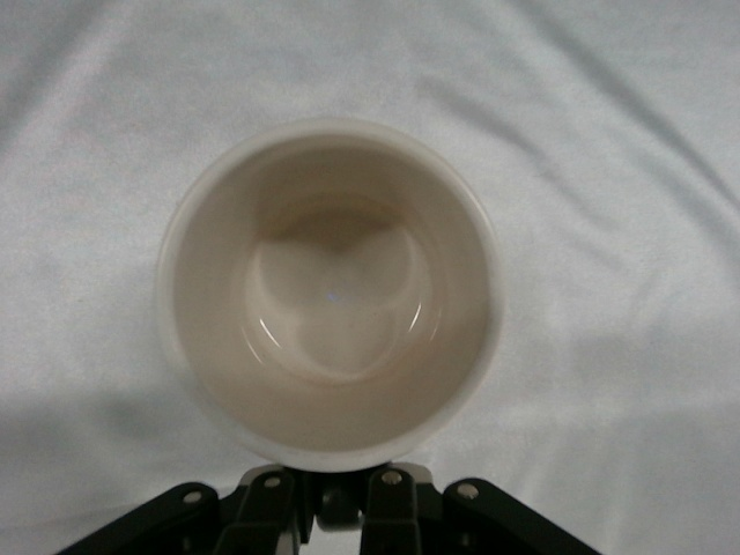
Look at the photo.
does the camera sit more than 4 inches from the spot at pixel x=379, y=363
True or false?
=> True
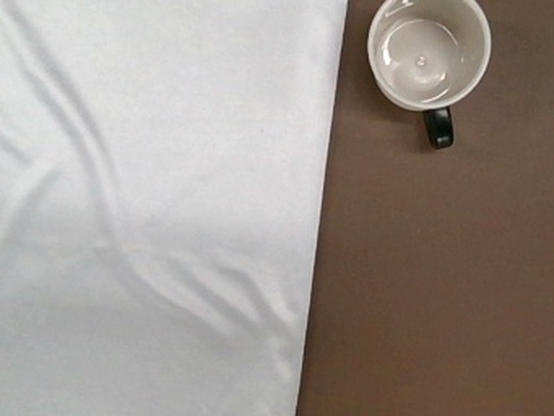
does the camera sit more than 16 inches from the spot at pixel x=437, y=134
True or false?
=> True
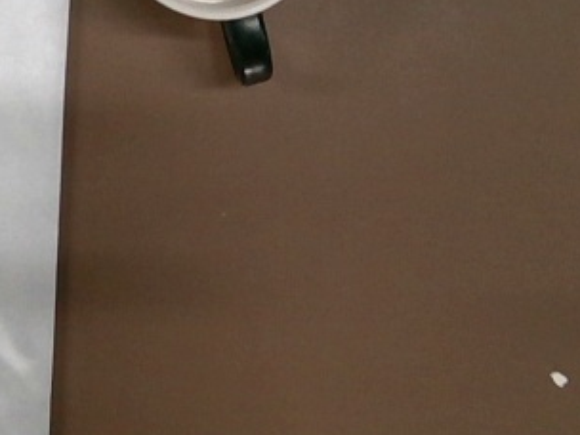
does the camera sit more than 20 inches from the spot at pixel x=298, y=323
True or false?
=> False
